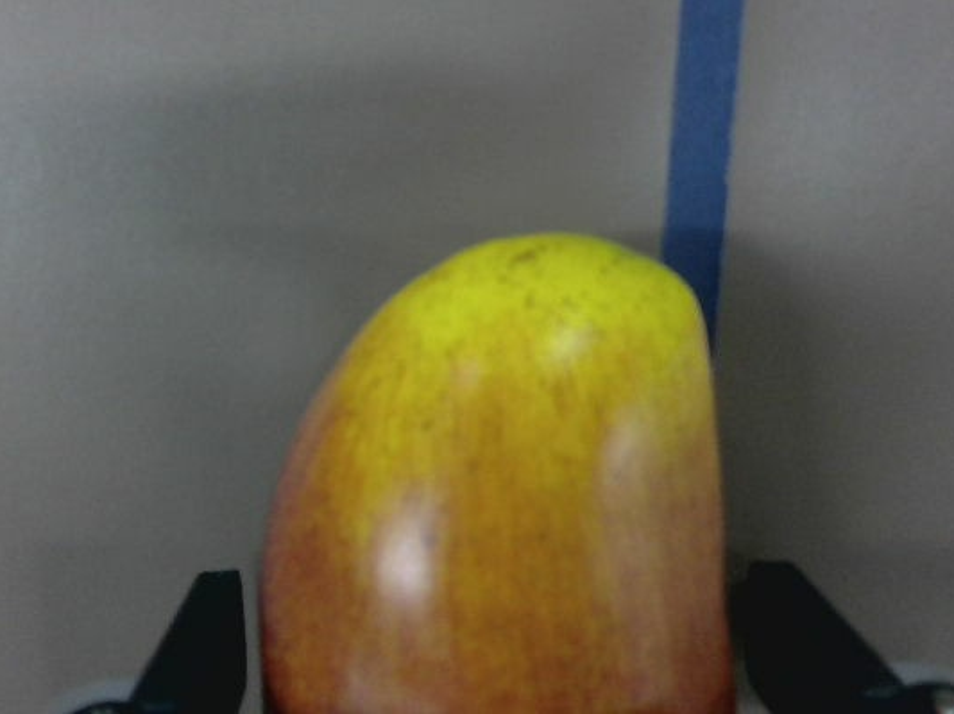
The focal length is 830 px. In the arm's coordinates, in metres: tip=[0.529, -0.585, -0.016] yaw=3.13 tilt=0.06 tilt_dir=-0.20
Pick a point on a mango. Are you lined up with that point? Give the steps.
Mango: pixel (502, 482)
Spot straight below the gripper: (489, 585)
Error right in the image: about 0.002 m
Error up in the image: about 0.038 m
Image right, in the arm's axes = (cos(yaw), sin(yaw)) = (cos(3.13), sin(3.13)) = (-1.000, 0.012)
Image up, in the arm's axes = (-sin(yaw), cos(yaw)) = (-0.012, -1.000)
Move = error right * image right + error up * image up = 0.002 * (-1.000, 0.012) + 0.038 * (-0.012, -1.000) = (-0.002, -0.038) m
Goal = tip + move = (0.529, -0.585) + (-0.002, -0.038) = (0.527, -0.623) m
Length of the move = sqrt((-0.002)^2 + (-0.038)^2) = 0.038 m
Lined up (within 0.02 m)? 0.038 >= 0.02, so no
